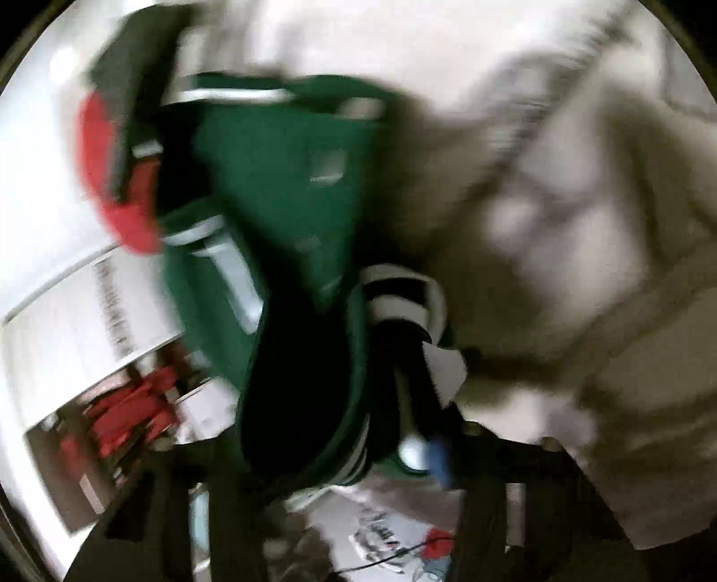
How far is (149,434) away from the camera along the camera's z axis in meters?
1.65

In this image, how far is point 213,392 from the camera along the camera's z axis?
192.5 cm

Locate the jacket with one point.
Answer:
[278, 187]
